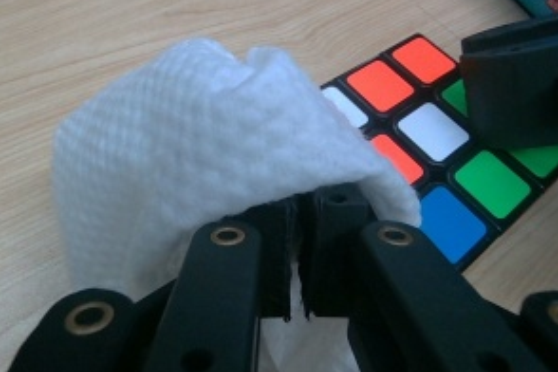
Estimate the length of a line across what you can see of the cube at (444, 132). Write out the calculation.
Real size ≈ 5.4 cm
Endpoints: (377, 58), (519, 216)
Size in pixels = √((519 − 377)² + (216 − 58)²) = 212 px
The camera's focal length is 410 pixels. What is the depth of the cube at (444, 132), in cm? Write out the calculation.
Distance from the camera = focal length × real size ÷ size in pixels = 410 × 5.4 ÷ 212 = 10.4 cm
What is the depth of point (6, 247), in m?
0.137
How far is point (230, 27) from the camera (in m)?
0.203
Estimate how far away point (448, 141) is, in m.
0.105
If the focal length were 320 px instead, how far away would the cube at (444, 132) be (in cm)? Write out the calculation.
Distance from the camera = focal length × real size ÷ size in pixels = 320 × 5.4 ÷ 212 = 8.2 cm
